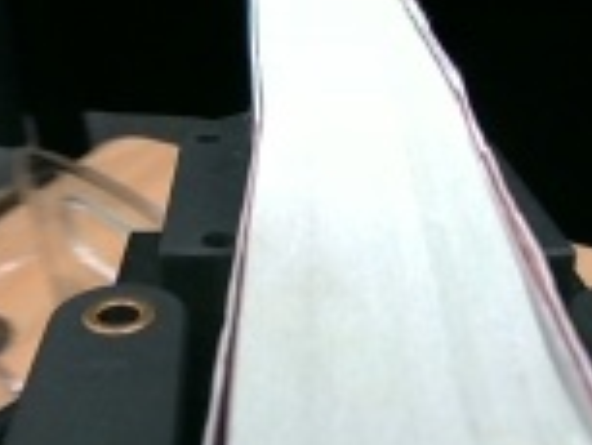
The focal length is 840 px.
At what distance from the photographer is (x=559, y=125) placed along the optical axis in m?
1.105

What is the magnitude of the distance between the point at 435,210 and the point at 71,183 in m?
0.303

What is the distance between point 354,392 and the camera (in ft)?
0.228

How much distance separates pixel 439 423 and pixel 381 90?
0.050m

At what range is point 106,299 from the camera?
0.254 feet

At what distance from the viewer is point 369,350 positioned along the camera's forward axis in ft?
0.240

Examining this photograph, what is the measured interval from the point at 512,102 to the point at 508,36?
0.293ft

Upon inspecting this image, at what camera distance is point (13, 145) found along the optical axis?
5.245 ft

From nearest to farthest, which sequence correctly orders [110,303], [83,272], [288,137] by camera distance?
[110,303] → [288,137] → [83,272]

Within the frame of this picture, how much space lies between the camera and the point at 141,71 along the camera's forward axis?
158.6cm

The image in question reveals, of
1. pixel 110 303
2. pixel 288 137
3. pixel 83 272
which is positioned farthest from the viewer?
pixel 83 272

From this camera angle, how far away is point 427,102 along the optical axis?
0.104m

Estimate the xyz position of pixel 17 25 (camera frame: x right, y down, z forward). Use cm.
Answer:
(-48.9, -34.7, 145.5)

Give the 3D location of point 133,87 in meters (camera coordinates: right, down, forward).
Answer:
(-0.313, -0.262, 1.611)

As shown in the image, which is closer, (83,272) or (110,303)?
(110,303)

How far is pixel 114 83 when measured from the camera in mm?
1622

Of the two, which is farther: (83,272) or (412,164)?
(83,272)

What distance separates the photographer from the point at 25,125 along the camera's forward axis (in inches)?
62.47

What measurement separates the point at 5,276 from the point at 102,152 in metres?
0.289

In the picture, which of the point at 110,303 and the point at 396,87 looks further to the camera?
the point at 396,87

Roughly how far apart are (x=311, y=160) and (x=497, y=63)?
108.2cm

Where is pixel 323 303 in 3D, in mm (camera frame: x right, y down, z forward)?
(2, 7, 78)
